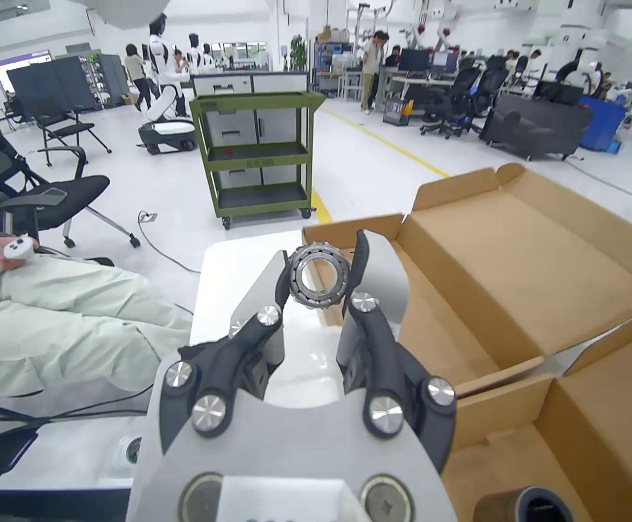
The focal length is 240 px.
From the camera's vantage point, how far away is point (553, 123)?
237.5 cm

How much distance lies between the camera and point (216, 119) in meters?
1.518

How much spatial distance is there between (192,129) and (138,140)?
1250 millimetres

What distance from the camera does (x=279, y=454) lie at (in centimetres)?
5.2

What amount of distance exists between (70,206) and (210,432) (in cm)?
137.0

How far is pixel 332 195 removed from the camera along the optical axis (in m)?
1.982

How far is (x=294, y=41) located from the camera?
16.494ft

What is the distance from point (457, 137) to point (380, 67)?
2.183 metres

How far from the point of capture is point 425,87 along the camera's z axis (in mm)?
3620

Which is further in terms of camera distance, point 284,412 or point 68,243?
point 68,243

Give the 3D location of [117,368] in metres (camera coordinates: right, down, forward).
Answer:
(-0.420, 0.258, 0.508)

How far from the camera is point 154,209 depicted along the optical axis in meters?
1.894

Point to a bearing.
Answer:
(319, 279)

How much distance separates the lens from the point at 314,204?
1873 millimetres

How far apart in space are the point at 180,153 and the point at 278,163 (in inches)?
87.26

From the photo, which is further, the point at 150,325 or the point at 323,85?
the point at 323,85

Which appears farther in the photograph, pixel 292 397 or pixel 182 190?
pixel 182 190

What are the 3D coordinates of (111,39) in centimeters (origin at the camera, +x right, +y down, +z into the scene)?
(-450.4, -495.4, 495.7)
